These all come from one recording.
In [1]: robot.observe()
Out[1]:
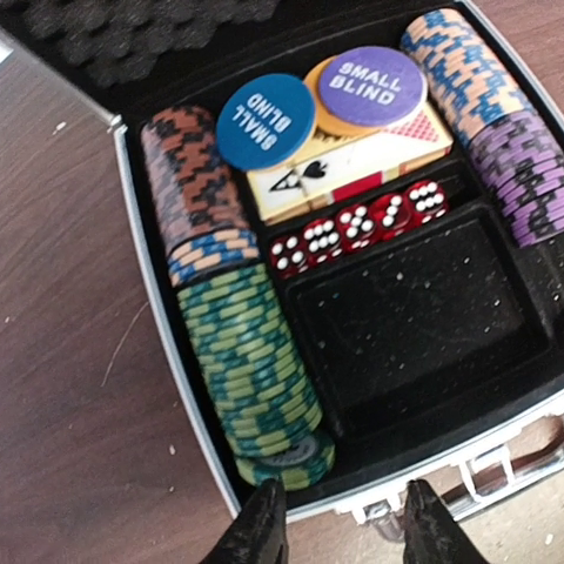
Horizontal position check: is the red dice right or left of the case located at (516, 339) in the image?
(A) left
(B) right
A
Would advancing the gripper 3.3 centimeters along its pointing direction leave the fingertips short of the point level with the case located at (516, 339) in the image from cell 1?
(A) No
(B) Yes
B
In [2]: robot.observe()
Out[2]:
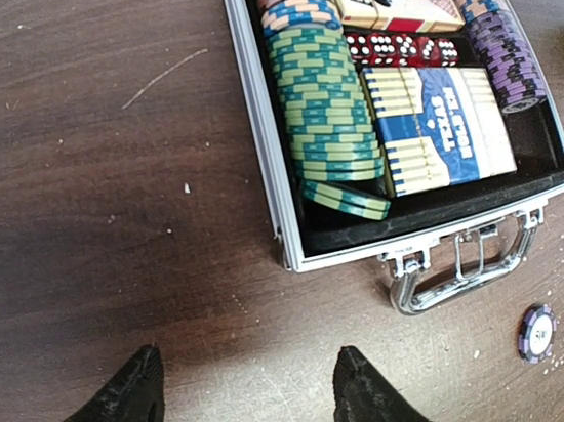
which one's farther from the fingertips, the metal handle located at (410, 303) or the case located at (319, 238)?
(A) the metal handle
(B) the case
A
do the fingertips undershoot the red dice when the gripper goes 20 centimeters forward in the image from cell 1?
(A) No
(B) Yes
A
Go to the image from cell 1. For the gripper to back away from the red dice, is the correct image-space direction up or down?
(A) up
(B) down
B
